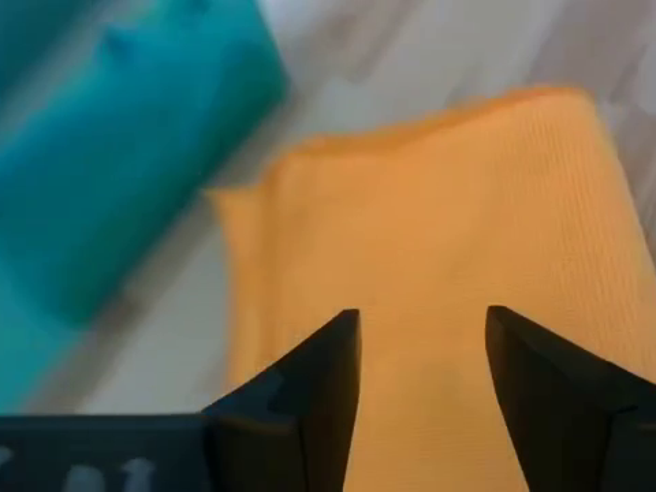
**What's the approach-axis offset to the orange towel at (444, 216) from the fingertips?**
6.6 cm.

**How do I reposition the tool tip sideways and up or down so it's aimed at the orange towel?**
Right by 1.4 cm, up by 1.0 cm.

